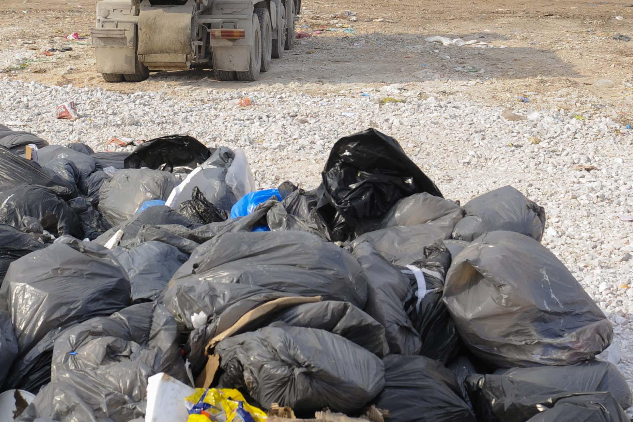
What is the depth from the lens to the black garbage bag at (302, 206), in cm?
433.2
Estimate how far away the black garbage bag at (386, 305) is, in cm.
321.5
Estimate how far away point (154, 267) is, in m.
3.57
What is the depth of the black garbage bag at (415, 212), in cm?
427.3
